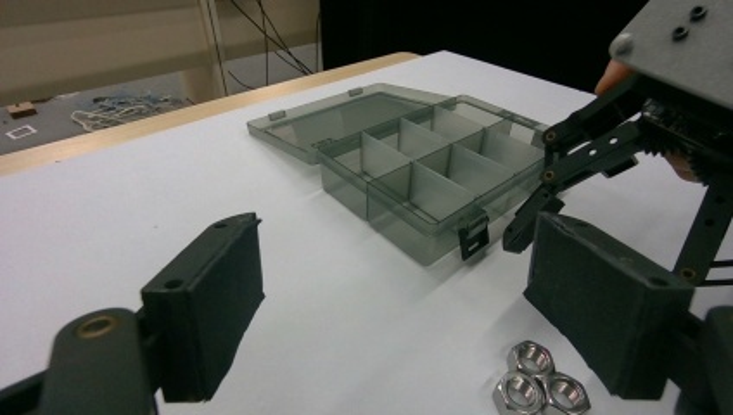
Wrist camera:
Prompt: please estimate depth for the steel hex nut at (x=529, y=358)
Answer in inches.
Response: 8 inches.

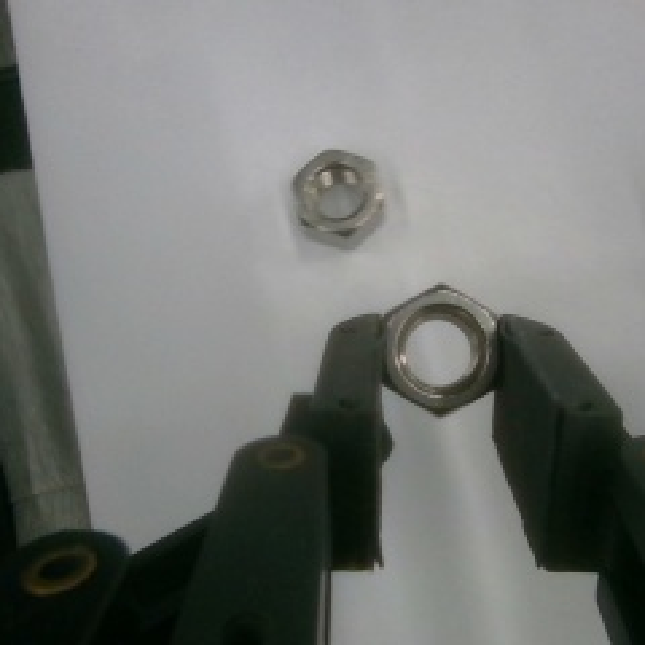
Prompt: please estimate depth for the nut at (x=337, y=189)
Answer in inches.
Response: 6 inches.

